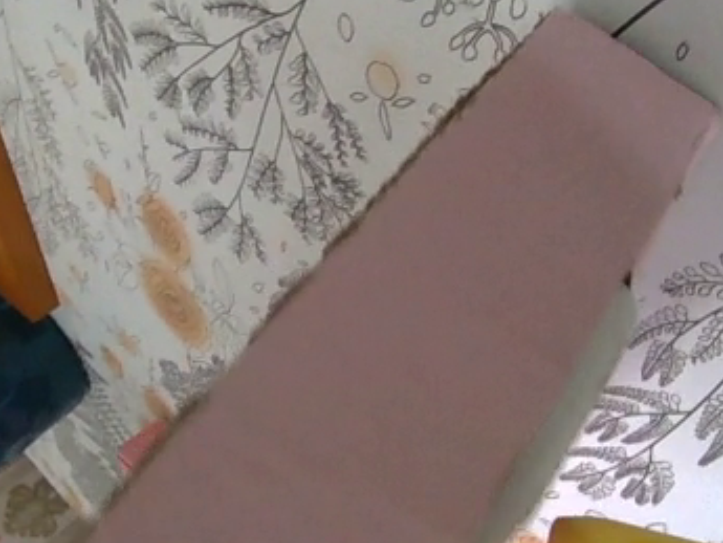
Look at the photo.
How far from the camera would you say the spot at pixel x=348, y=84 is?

Approx. 18.6 centimetres

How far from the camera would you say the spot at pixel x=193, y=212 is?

Approx. 26.9 centimetres

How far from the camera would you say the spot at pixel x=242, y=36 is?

Approx. 20.2 centimetres

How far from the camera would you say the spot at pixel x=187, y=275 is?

Approx. 30.1 centimetres

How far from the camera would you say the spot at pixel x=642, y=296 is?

Approx. 16.5 centimetres

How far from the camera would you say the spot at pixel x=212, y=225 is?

Approx. 26.5 centimetres

